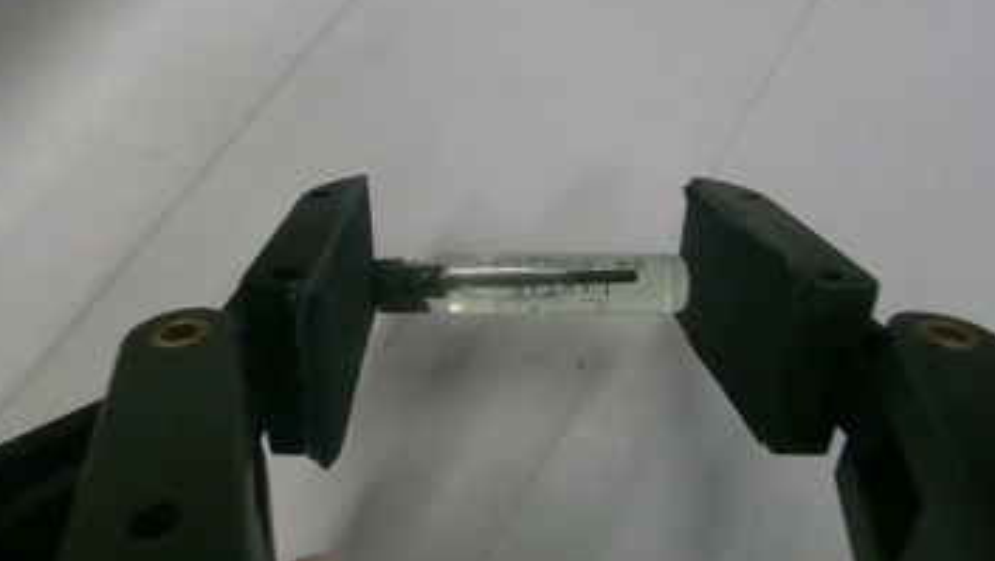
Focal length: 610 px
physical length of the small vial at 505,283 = 0.039 m.
